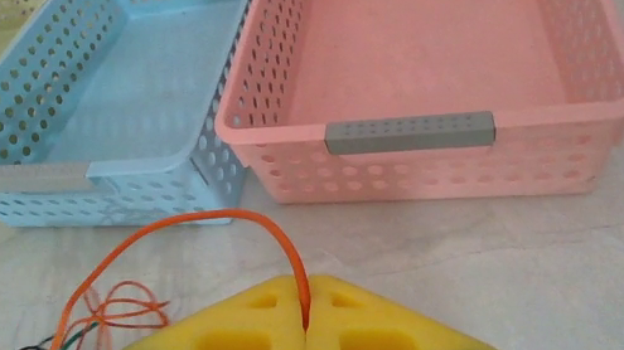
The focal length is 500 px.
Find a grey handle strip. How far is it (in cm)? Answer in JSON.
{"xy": [462, 130], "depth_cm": 22.7}
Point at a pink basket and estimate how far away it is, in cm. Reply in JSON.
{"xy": [436, 54], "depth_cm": 38.0}
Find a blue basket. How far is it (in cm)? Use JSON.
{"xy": [86, 130], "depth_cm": 43.7}
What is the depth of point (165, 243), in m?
0.33
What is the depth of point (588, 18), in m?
0.28
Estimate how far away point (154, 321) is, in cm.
29.6
